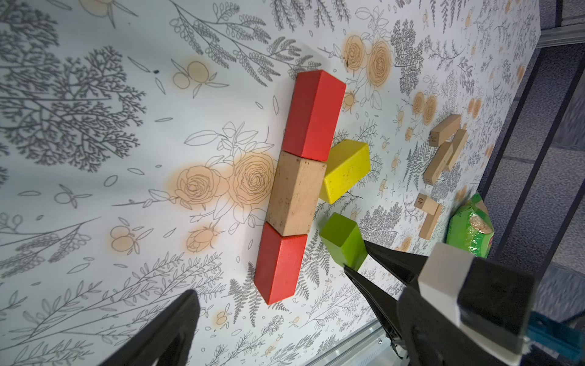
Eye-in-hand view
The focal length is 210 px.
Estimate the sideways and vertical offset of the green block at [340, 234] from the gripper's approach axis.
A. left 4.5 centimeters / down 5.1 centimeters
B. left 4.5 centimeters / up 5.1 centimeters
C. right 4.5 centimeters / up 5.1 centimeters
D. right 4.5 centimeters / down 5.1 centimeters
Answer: D.
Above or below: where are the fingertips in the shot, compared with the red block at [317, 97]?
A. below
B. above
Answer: A.
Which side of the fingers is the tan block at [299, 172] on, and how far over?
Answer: Right 0.3 centimeters
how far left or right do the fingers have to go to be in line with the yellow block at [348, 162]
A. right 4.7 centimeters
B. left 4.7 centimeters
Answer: A.
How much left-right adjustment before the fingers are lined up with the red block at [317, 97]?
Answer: Right 1.6 centimeters
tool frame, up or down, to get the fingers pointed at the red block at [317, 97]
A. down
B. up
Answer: B.
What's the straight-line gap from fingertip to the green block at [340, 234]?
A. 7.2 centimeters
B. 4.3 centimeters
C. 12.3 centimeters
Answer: C.
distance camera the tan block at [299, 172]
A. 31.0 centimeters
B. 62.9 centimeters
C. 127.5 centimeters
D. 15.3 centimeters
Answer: D.
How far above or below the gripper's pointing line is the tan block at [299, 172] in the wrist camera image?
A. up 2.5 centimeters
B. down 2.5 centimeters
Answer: A.
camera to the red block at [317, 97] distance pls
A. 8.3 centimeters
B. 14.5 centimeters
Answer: B.
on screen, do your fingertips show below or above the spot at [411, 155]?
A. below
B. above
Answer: A.
